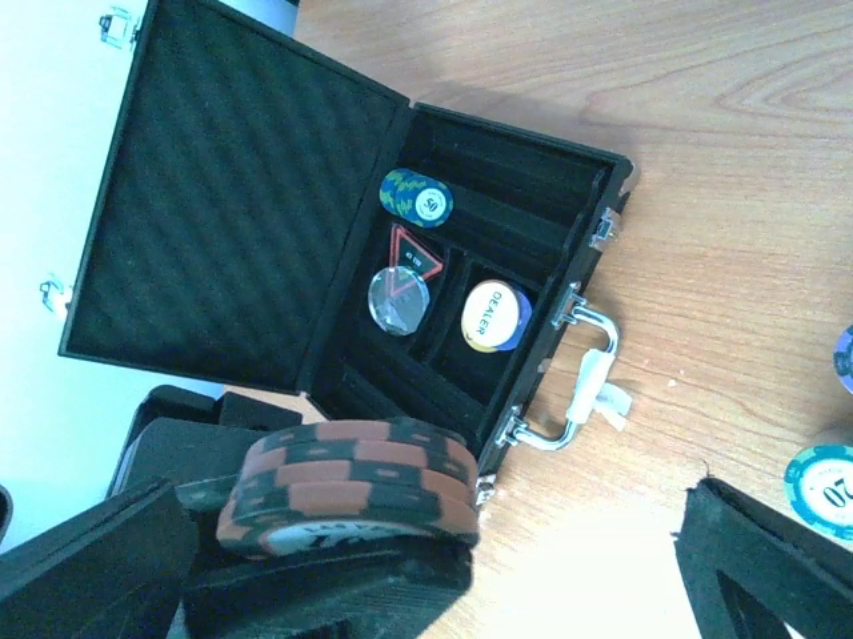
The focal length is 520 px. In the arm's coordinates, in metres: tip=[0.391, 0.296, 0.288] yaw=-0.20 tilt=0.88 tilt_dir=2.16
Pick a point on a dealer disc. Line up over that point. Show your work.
Dealer disc: at (496, 316)
Spot straight below the gripper: (433, 503)
Offset right in the picture ≈ -0.150 m (measured parallel to the ground, though from here the point appears right of the landing spot)
Offset up in the picture ≈ 0.073 m
Picture right, in the arm's axes = (cos(yaw), sin(yaw)) = (cos(-0.20), sin(-0.20)) = (0.980, -0.199)
Picture up, in the arm's axes = (-sin(yaw), cos(yaw)) = (0.199, 0.980)
Move = offset right × picture right + offset up × picture up = -0.150 × (0.980, -0.199) + 0.073 × (0.199, 0.980) = (-0.132, 0.101) m
Goal = tip + move = (0.391, 0.296) + (-0.132, 0.101) = (0.259, 0.397) m
Distance to move = √((-0.132)² + 0.101²) = 0.166 m
Already lined up (within 0.02 m)? 0.166 ≥ 0.02, so no
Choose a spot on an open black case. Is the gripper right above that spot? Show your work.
Open black case: at (267, 200)
Spot straight below the gripper: (433, 503)
Offset right in the picture ≈ -0.321 m
Offset up in the picture ≈ 0.176 m
Picture right, in the arm's axes = (cos(yaw), sin(yaw)) = (cos(-0.20), sin(-0.20)) = (0.980, -0.199)
Picture up, in the arm's axes = (-sin(yaw), cos(yaw)) = (0.199, 0.980)
Move = offset right × picture right + offset up × picture up = -0.321 × (0.980, -0.199) + 0.176 × (0.199, 0.980) = (-0.280, 0.236) m
Goal = tip + move = (0.391, 0.296) + (-0.280, 0.236) = (0.111, 0.532) m
Distance to move = √((-0.280)² + 0.236²) = 0.366 m
Lined up (within 0.02 m)? 0.366 ≥ 0.02, so no
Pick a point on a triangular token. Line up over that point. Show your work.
Triangular token: at (407, 253)
Spot straight below the gripper: (433, 503)
Offset right in the picture ≈ -0.249 m
Offset up in the picture ≈ 0.137 m
Picture right, in the arm's axes = (cos(yaw), sin(yaw)) = (cos(-0.20), sin(-0.20)) = (0.980, -0.199)
Picture up, in the arm's axes = (-sin(yaw), cos(yaw)) = (0.199, 0.980)
Move = offset right × picture right + offset up × picture up = -0.249 × (0.980, -0.199) + 0.137 × (0.199, 0.980) = (-0.217, 0.184) m
Goal = tip + move = (0.391, 0.296) + (-0.217, 0.184) = (0.174, 0.480) m
Distance to move = √((-0.217)² + 0.184²) = 0.285 m
Already lined up (within 0.02 m)? 0.285 ≥ 0.02, so no
